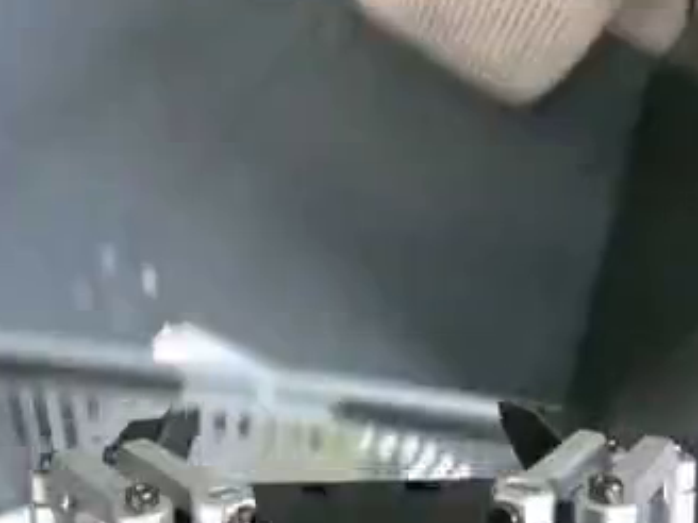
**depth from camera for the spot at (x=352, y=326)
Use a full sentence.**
The depth of the spot at (x=352, y=326) is 23 inches.

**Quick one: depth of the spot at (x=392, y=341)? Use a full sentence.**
The spot at (x=392, y=341) has a depth from the camera of 23 inches.

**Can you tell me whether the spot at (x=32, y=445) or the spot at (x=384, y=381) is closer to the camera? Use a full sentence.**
Between the spot at (x=32, y=445) and the spot at (x=384, y=381), the one more in the foreground is the spot at (x=32, y=445).

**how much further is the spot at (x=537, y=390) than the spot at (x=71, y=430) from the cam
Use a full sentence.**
Along the viewing axis, the spot at (x=537, y=390) lies beyond the spot at (x=71, y=430) by 5 inches.

